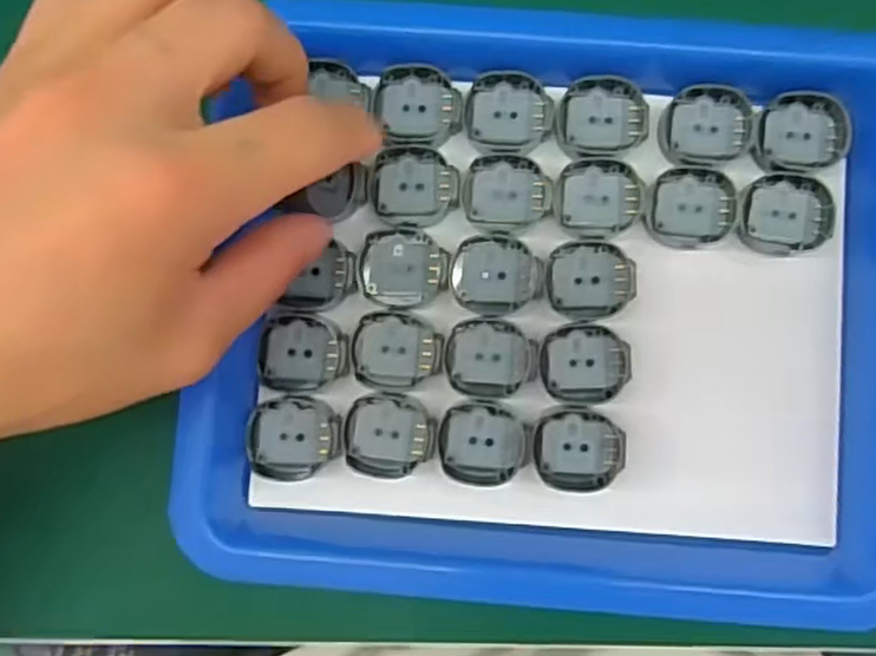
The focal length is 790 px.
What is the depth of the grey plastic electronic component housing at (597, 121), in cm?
25.2
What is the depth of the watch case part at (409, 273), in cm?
25.0
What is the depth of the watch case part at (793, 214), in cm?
25.2
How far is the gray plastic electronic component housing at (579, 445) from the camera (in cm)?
24.3
